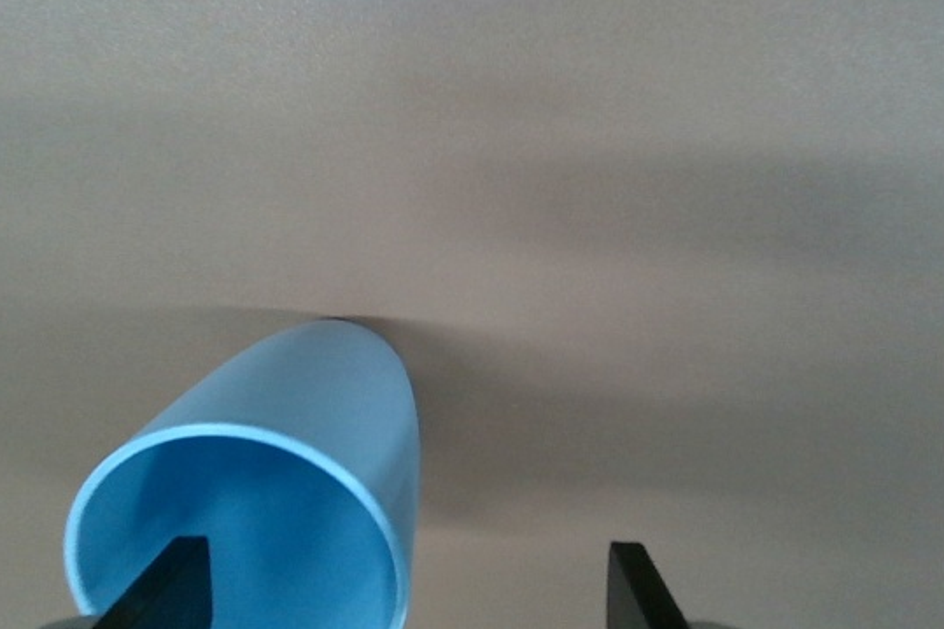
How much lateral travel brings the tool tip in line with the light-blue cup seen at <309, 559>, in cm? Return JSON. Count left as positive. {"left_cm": 3.5}
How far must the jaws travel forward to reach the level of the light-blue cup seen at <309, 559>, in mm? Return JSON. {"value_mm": 40}
